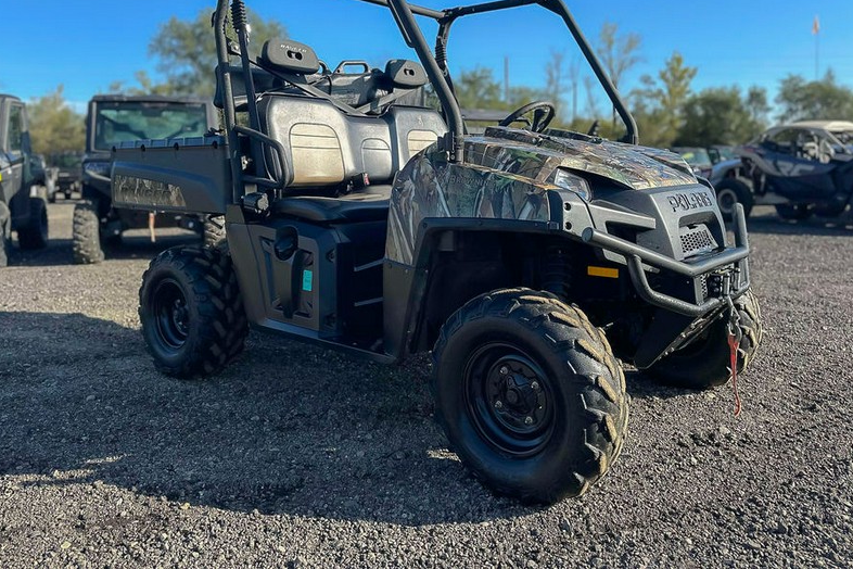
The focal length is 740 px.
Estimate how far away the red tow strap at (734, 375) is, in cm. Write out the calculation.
Edges: (731, 333), (737, 416)
Physical size: about 38.9 cm
Size in the image = sqrt((737 - 731)^2 + (416 - 333)^2) = 83 px
Depth = focal length * physical size / size in the image = 740 * 38.9 / 83 = 346.8 cm
